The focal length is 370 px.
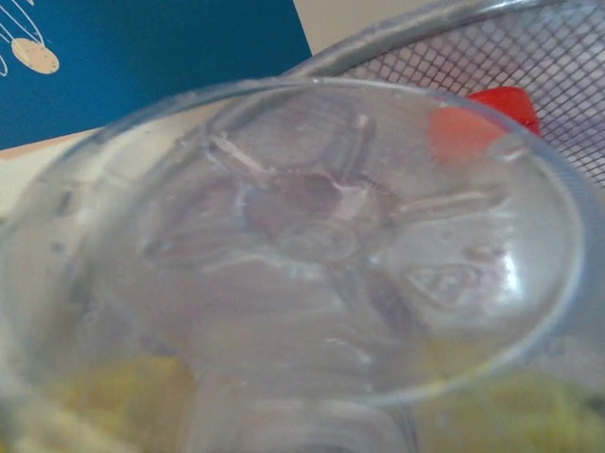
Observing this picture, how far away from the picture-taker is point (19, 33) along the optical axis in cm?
29.2

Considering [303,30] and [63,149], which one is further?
[63,149]

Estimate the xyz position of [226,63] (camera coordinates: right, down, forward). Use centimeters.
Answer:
(-6.2, -13.6, 30.7)

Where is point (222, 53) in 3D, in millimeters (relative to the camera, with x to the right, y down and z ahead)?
(-63, -140, 298)

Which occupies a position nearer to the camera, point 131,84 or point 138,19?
point 138,19

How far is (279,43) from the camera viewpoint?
0.29m

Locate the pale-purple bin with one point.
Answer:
(454, 48)

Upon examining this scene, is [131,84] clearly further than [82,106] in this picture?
No

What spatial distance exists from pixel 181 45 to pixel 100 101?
0.12 metres

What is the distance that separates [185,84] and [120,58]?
0.180 ft

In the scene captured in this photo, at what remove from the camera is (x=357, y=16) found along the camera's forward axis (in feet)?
0.86

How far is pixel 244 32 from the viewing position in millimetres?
280

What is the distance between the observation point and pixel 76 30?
0.29 metres

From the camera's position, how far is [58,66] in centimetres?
32.0

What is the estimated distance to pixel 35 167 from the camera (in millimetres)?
465

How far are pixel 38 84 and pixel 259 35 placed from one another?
219mm

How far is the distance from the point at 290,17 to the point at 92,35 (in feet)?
0.52

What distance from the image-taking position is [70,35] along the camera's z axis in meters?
0.29
